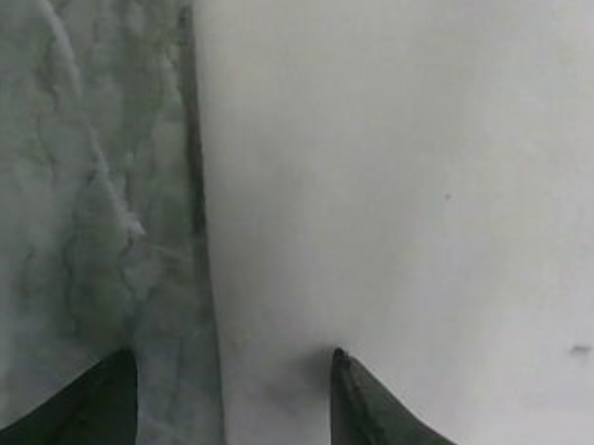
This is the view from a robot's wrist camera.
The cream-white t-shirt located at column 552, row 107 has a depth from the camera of 14cm.
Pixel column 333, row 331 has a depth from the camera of 15cm.
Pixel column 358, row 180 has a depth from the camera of 14cm.
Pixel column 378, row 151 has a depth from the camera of 14cm.
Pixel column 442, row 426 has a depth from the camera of 17cm.
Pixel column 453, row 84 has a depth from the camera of 13cm.
